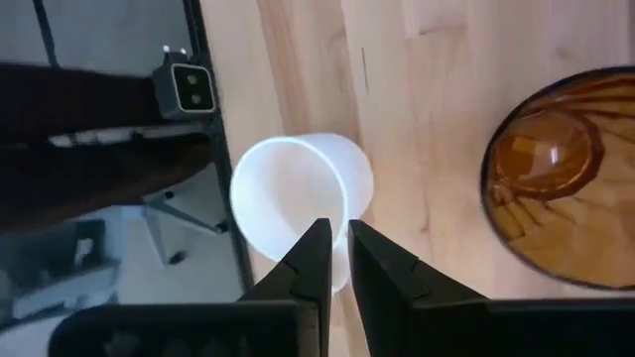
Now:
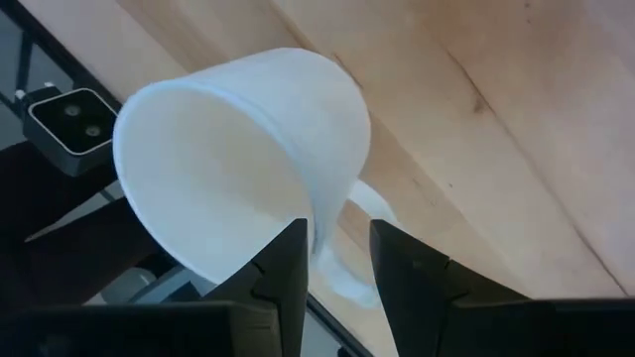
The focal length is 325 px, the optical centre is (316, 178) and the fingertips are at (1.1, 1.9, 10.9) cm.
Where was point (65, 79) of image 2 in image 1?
[192, 52]
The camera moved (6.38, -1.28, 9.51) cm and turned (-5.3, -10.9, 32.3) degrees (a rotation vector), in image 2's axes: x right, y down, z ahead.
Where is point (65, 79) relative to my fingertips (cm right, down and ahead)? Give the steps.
Same point in image 1: (192, 52)
Lens distortion: small
Without the rotation = (192, 52) rotated by (5.3, 10.9, -32.3) degrees = (200, 95)
Shift in x = 200 - 65 = 135 px
Pixels from centre = 200 - 316 = -116 px
Depth = (focal length × move right - pixels from centre × move ahead) / shift = (325 × 6.38 - (-116) × 9.51) / 135 = (2073.5 - (-1103.16)) / 135 = 3176.66 / 135 = 23.5 cm
Right of the camera ≈ -18.4 cm
Down from the camera ≈ -7.2 cm
Offset = (right, down, depth) - fingertips = (-18.4, -7.2, 23.5) - (1.1, 1.9, 10.9) = (-19.5, -9.1, 12.6) cm
Between the fingers? no
